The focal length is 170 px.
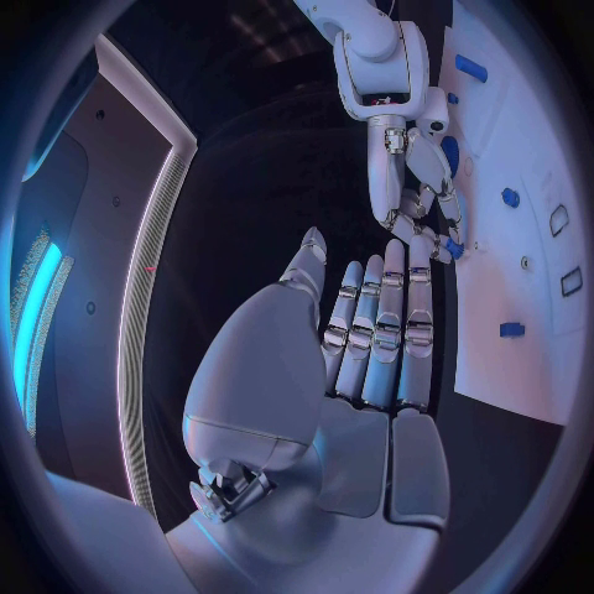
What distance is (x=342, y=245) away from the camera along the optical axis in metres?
0.53

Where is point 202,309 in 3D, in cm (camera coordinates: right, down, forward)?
(-45.2, 4.5, 70.9)

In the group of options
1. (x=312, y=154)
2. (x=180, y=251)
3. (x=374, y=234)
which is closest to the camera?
(x=374, y=234)

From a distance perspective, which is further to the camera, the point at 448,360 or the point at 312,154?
the point at 312,154

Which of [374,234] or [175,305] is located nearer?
[374,234]

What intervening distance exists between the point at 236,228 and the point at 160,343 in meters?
0.73

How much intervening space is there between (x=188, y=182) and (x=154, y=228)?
0.39 meters

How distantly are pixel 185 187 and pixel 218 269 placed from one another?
87.0 centimetres

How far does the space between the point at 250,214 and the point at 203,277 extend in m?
0.33

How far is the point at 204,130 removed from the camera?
1125mm

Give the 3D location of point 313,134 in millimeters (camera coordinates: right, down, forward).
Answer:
(69, -641, 677)

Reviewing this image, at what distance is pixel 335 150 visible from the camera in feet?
2.02

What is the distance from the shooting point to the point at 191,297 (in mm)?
754

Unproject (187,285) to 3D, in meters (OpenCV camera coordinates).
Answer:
(-0.597, -0.054, 0.784)

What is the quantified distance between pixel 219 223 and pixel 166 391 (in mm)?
807

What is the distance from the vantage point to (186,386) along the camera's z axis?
672mm

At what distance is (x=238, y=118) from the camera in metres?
0.99

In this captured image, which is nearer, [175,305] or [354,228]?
[354,228]

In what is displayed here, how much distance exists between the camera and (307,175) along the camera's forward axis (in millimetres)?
636

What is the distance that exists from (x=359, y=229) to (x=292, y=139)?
557mm

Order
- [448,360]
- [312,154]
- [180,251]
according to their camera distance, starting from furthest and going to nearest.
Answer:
[180,251] → [312,154] → [448,360]

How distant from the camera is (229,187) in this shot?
808mm

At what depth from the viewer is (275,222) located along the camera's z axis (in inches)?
25.43
